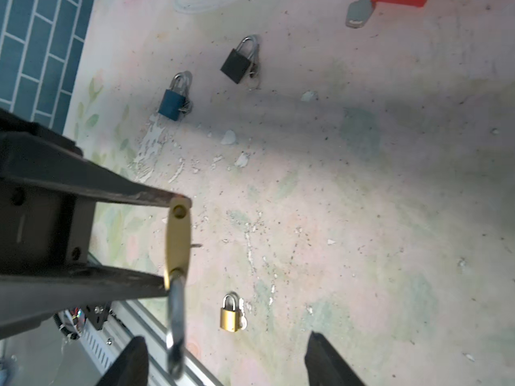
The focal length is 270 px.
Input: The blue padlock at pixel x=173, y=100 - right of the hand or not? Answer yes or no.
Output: No.
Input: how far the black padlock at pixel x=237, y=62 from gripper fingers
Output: 30.1 centimetres.
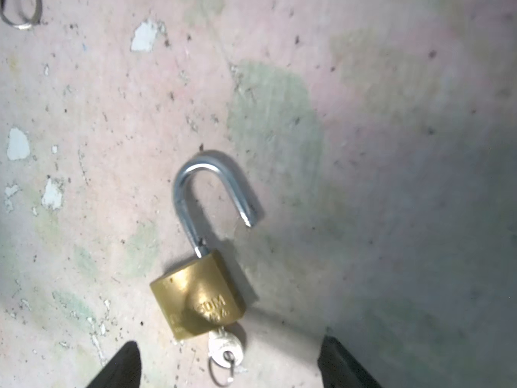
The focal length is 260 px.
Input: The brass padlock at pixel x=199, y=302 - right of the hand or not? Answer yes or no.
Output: No.
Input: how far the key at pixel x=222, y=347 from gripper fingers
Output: 2.3 centimetres.
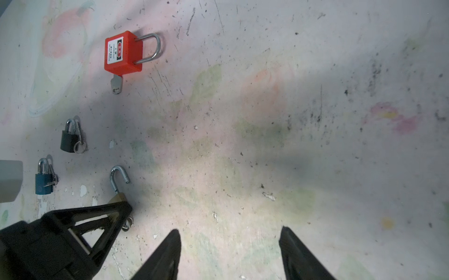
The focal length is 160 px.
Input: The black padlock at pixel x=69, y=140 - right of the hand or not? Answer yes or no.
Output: No.
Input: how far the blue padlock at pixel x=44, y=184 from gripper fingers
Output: 38.2 centimetres.
